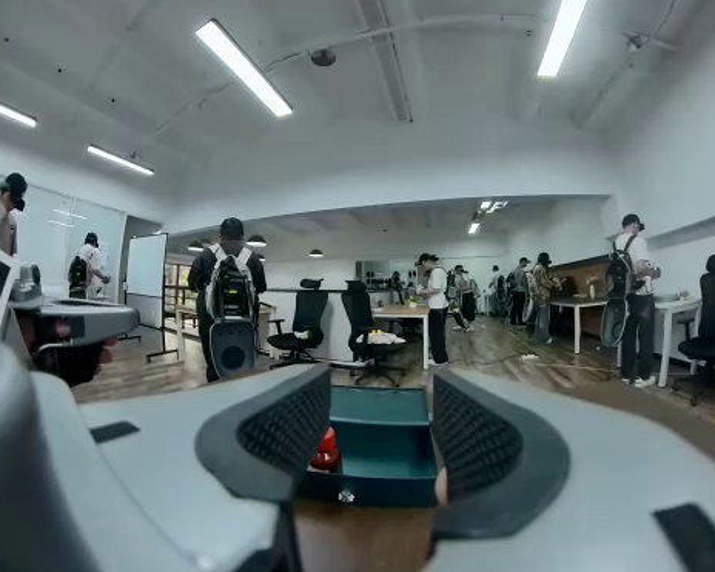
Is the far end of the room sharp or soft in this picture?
The far end of the room looks soft, with little fine detail visible.
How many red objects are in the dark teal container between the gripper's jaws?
There is one red object visible in the container.
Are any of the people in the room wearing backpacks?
Yes, several of the people are wearing backpacks.
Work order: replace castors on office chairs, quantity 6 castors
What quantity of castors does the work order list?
The work order lists 6 castors.
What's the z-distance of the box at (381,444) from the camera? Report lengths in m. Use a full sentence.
The z-distance from the camera to the box at (381,444) is 0.38 m.
